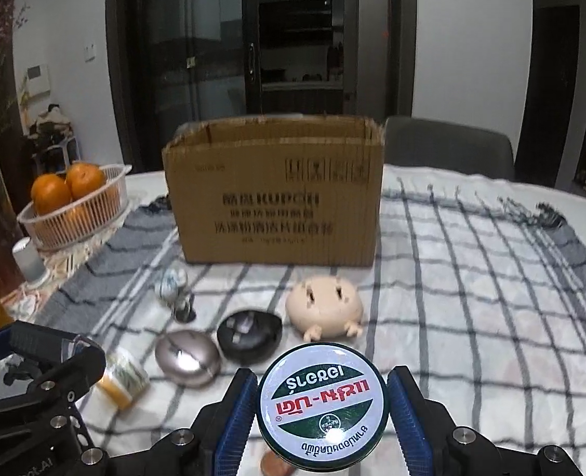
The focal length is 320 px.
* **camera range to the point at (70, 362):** 11.2 centimetres
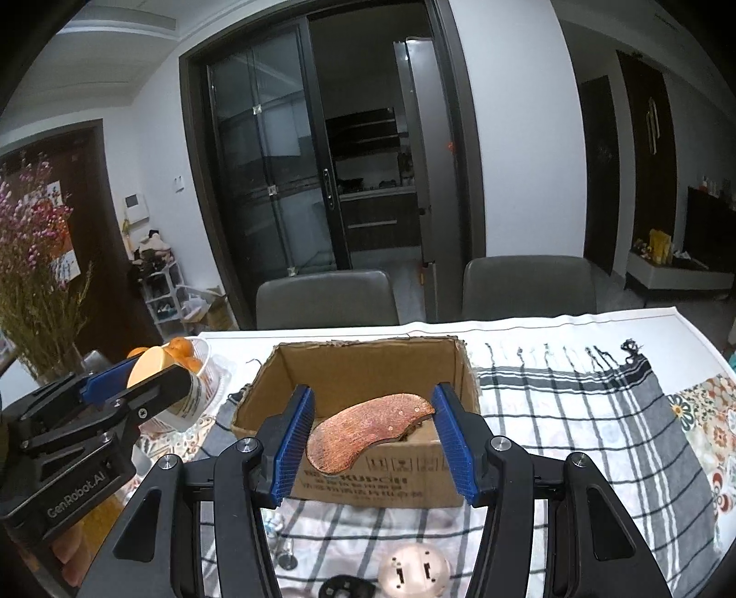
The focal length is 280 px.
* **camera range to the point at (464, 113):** 98.8 centimetres
